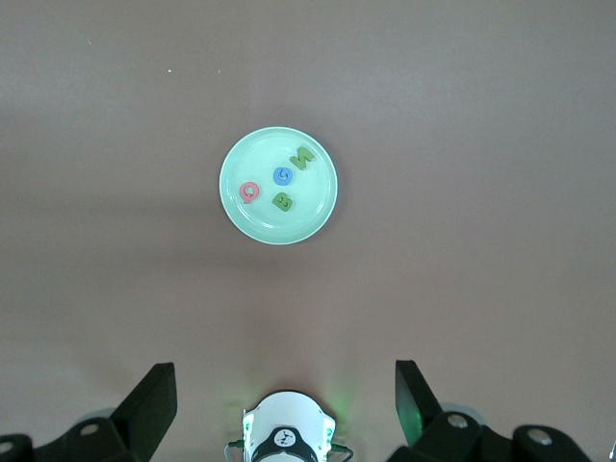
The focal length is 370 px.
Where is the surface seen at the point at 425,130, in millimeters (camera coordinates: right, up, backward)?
(194, 171, -622)

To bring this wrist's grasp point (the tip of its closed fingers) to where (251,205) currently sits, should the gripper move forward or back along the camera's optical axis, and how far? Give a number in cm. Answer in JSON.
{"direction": "forward", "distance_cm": 49.1}

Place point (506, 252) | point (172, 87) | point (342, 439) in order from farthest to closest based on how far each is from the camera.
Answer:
point (342, 439) > point (506, 252) > point (172, 87)

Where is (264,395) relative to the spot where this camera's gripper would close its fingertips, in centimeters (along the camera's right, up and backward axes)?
(-8.3, -27.2, -59.2)

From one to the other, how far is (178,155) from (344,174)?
288mm

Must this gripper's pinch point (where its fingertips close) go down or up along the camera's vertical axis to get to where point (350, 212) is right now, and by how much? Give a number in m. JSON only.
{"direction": "up", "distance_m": 0.096}

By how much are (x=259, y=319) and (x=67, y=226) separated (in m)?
0.392

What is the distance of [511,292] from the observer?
0.688m

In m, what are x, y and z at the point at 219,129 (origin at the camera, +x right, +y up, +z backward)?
(-0.153, 0.175, -0.630)

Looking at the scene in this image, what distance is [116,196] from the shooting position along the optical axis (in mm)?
662

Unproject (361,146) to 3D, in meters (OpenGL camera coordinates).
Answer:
(0.087, 0.145, -0.632)

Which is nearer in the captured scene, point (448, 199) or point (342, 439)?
point (448, 199)

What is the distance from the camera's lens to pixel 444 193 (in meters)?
0.647

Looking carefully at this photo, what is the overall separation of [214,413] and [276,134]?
578mm

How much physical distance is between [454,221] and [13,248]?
81.3 centimetres

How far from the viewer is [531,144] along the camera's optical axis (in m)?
0.622

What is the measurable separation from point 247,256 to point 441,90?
1.430ft

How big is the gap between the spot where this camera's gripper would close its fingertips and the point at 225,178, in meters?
0.507

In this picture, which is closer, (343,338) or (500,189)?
(500,189)

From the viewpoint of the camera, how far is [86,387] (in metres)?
0.761

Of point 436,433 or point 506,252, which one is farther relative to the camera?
point 506,252

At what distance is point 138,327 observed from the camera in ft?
2.378

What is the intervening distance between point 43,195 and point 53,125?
5.03 inches

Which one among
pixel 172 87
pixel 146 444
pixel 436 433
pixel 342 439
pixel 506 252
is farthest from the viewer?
pixel 342 439

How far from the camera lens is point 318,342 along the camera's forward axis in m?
0.723

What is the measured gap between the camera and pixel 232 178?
639mm

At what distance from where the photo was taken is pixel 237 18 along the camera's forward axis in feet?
1.927
